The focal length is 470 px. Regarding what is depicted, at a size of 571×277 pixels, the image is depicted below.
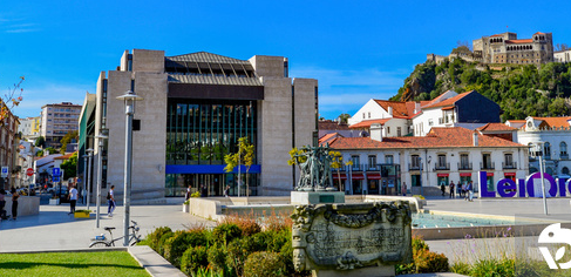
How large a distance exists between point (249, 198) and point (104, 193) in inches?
690

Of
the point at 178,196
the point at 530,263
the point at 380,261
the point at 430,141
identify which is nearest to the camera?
the point at 380,261

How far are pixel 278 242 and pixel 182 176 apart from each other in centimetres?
4136

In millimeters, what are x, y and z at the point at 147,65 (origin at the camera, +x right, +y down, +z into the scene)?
(-14382, -7659, 50611)

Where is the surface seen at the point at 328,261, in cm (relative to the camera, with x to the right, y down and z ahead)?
(54, 151, 568)

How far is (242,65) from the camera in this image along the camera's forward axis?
56.1m

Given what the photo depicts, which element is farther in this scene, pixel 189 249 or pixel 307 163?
pixel 307 163

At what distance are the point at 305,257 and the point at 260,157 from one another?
44488 millimetres

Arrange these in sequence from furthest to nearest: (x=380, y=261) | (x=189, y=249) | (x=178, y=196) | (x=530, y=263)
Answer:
(x=178, y=196), (x=189, y=249), (x=530, y=263), (x=380, y=261)

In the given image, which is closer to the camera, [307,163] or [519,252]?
[519,252]

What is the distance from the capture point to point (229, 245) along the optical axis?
29.9 ft

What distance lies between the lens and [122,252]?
11443 millimetres

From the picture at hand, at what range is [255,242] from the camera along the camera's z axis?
30.5 feet

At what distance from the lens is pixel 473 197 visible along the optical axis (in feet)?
159

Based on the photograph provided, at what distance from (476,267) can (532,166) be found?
71.9 metres

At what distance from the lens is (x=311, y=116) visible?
51.7 metres

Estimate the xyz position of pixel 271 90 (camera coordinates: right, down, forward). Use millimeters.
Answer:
(-1448, -5118, 50788)

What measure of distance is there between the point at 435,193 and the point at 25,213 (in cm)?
4275

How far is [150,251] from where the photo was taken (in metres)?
11.0

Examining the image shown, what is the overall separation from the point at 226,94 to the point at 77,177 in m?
20.9

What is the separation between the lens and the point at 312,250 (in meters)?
5.62

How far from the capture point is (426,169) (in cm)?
5660
